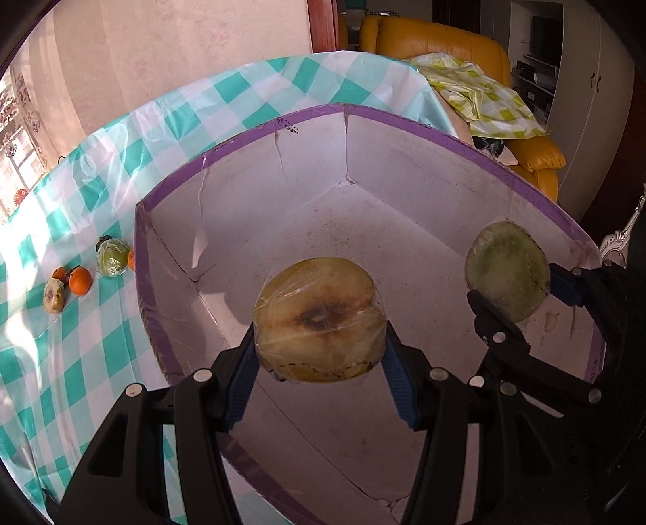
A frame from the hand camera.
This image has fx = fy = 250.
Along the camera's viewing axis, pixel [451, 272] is 0.234 m out.
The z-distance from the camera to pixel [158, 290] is 0.128 m.
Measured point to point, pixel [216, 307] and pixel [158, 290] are 0.104 m apart.
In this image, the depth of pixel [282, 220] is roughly 0.287 m.
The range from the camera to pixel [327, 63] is 0.275 m.
